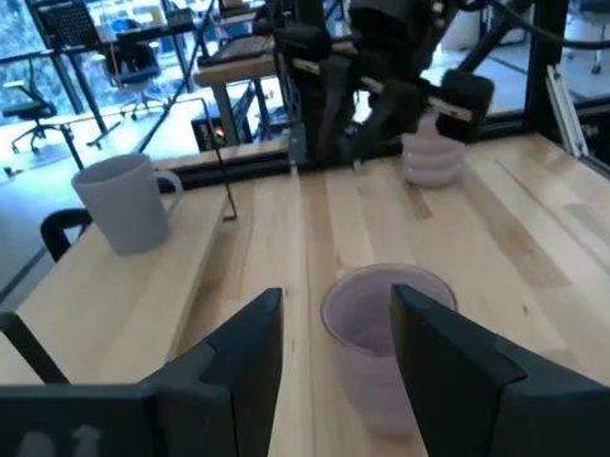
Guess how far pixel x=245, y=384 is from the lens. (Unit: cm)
Depth: 6 centimeters.
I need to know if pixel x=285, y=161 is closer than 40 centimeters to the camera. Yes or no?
no
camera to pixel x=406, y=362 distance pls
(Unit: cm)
Its depth is about 9 centimeters.
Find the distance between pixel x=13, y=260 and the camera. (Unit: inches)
Looks like 92 inches.
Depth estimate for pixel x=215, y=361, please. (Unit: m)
I'd estimate 0.07 meters.
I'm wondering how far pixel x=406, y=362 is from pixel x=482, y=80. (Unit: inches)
Approximately 11 inches.
